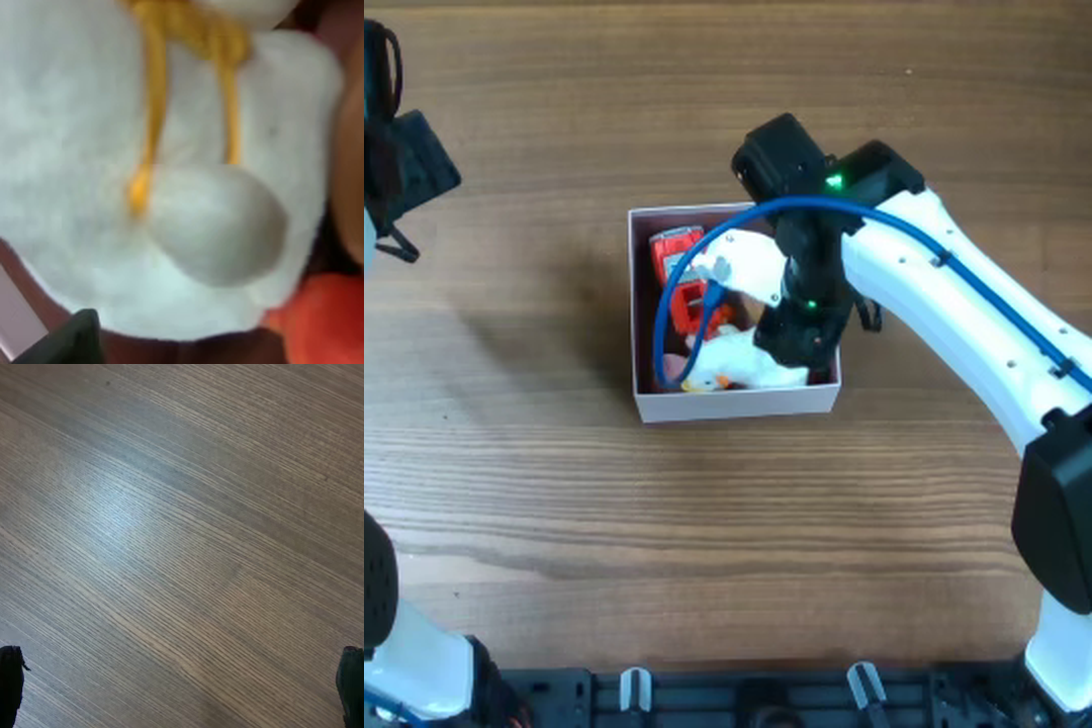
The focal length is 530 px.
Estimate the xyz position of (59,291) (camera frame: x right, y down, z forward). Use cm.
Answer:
(-2.2, 2.0, 10.4)

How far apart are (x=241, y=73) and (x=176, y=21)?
0.059 ft

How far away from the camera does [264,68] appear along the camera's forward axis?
112 mm

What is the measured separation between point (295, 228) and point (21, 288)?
0.196 ft

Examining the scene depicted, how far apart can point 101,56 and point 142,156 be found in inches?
0.69

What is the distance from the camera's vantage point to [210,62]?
9.8 cm

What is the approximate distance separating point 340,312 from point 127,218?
2.33 inches

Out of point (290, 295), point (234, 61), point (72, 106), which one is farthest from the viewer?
point (290, 295)

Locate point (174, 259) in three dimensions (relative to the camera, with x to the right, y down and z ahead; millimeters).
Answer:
(-1, 13, 94)

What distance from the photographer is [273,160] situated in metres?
0.104

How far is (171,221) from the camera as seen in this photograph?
0.090 meters

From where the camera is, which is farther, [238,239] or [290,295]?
[290,295]

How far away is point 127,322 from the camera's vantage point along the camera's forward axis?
108 millimetres

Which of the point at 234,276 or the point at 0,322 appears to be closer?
the point at 234,276

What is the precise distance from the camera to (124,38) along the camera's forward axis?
0.086 meters

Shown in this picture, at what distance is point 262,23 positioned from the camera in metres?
0.129

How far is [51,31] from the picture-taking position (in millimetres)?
81

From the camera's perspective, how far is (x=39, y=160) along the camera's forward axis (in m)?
0.087

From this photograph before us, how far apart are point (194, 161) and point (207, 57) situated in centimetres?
2.0

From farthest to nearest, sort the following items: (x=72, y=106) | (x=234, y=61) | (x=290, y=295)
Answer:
(x=290, y=295)
(x=234, y=61)
(x=72, y=106)

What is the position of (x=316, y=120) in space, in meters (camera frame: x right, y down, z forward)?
(0.031, -0.014, 0.119)

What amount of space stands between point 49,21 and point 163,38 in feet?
0.062
